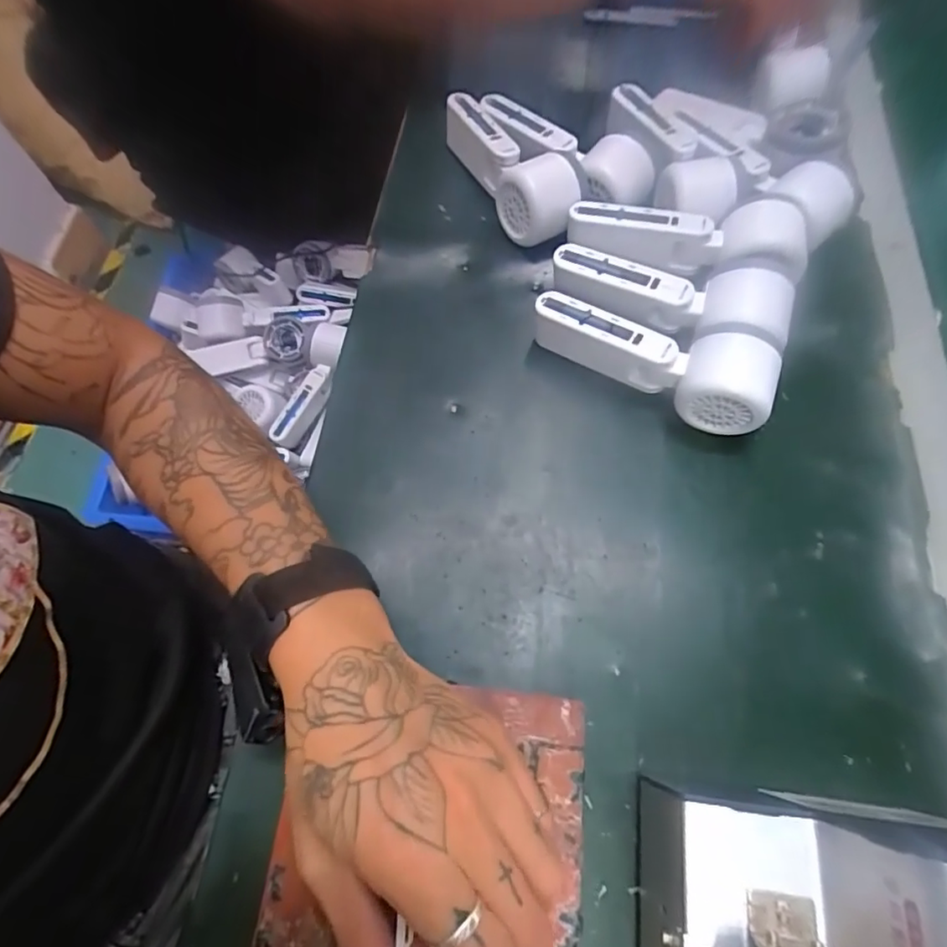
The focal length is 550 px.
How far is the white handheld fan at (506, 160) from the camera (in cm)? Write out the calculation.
Opposite edges: (456, 92), (553, 238)
Real size ≈ 14.8 cm
Size in pixels = √((553 − 456)² + (238 − 92)²) = 175 px
Distance from the camera = focal length × real size / size in pixels = 550 × 14.8 / 175 = 46.5 cm
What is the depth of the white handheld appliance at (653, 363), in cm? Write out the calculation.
Opposite edges: (535, 340), (775, 394)
Real size ≈ 16.7 cm
Size in pixels = √((775 − 535)² + (394 − 340)²) = 246 px
Distance from the camera = focal length × real size / size in pixels = 550 × 16.7 / 246 = 37.3 cm
